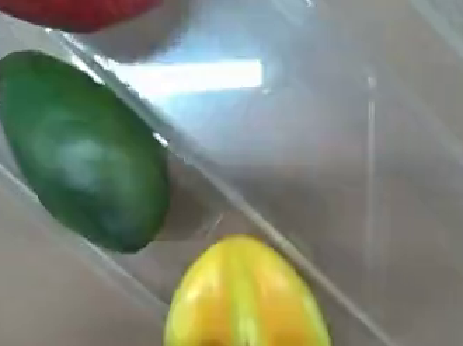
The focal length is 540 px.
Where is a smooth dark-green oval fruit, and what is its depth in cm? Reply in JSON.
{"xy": [83, 153], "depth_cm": 21.4}
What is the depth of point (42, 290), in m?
0.310
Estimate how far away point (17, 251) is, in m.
0.304
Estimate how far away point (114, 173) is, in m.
0.218
